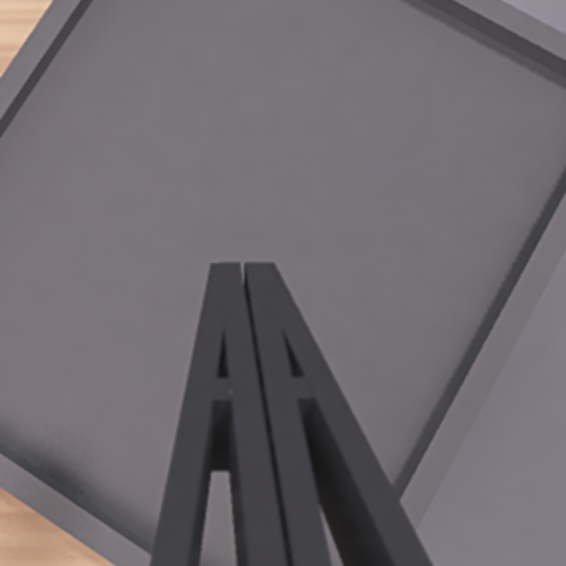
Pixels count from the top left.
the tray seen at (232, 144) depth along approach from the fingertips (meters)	0.127
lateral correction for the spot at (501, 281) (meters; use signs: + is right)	0.092
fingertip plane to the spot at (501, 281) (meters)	0.096
